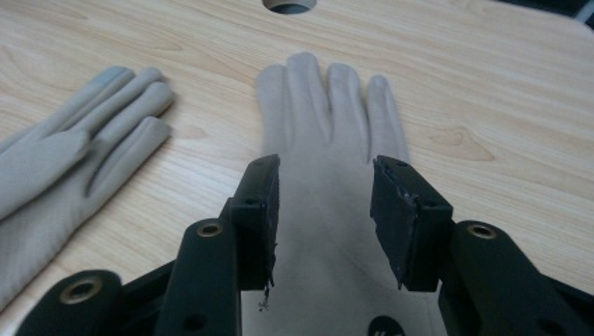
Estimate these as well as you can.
**Question:** Work out how far pixel x=251, y=174 is from the camera's viewpoint. Give it in mm.
**Answer:** 90 mm

**Question:** Pick the nearer of pixel x=279, y=249 and pixel x=146, y=58.
**Answer:** pixel x=279, y=249

**Question:** Depth comparison between pixel x=189, y=312 and pixel x=139, y=95: which is farther?
**Answer:** pixel x=139, y=95

**Question:** Compare the depth of pixel x=467, y=37 and pixel x=554, y=245. Which is farther?
**Answer:** pixel x=467, y=37

**Question:** How much is the distance from pixel x=189, y=312 to pixel x=554, y=245 (mm)?
**Answer:** 181 mm

**Question:** What's the 3D distance pixel x=279, y=249 to pixel x=146, y=58 (mm)?
**Answer:** 185 mm

